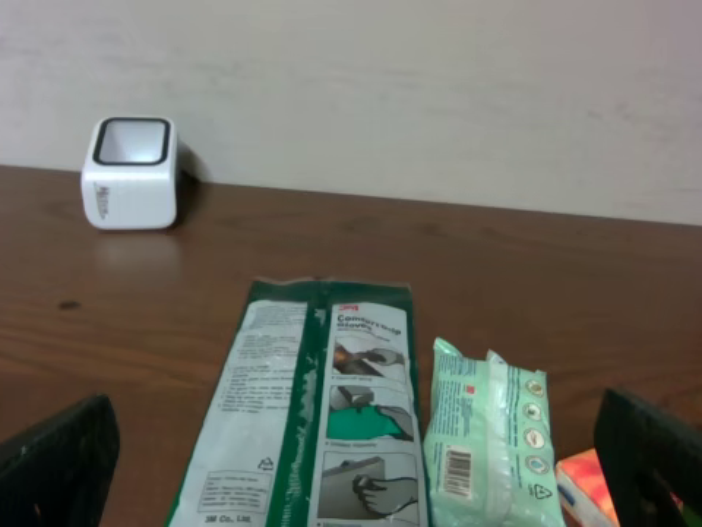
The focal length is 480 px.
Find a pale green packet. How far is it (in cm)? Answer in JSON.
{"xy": [489, 441], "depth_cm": 27.9}
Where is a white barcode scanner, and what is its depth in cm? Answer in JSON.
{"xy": [130, 166], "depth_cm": 46.8}
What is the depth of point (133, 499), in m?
0.250
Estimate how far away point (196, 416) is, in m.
0.299
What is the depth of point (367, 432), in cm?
27.5
